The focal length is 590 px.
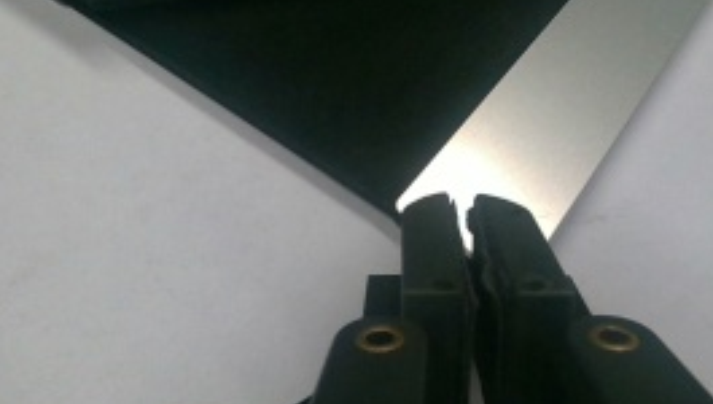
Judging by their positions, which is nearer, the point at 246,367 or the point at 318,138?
the point at 246,367

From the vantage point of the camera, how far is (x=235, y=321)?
0.361 feet

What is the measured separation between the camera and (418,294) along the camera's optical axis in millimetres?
72

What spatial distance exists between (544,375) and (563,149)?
0.067 meters

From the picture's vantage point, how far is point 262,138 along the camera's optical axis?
130 mm

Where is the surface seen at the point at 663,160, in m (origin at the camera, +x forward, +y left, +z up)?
(0.125, -0.069, 0.009)

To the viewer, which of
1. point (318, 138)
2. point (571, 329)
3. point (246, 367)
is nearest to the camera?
point (571, 329)

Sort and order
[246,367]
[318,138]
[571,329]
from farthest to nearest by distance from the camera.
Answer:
1. [318,138]
2. [246,367]
3. [571,329]

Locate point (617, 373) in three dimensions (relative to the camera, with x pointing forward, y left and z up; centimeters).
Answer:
(5.8, -2.7, -1.8)

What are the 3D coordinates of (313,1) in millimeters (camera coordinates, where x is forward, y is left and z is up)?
(143, 10, 49)

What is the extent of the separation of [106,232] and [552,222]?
3.48 inches

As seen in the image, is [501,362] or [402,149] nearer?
[501,362]

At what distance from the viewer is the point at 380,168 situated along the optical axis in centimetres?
12.2

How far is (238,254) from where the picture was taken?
0.117 m

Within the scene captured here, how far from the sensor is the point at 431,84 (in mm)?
132

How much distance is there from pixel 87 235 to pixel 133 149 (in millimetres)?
21

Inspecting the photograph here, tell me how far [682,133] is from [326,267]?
0.285 feet

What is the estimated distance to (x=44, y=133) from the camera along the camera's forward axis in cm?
13.2

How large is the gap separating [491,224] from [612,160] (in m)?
0.055

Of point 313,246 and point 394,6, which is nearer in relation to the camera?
point 313,246

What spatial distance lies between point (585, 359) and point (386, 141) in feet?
0.240

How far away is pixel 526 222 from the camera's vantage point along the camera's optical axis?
0.283 feet

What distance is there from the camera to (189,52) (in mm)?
137
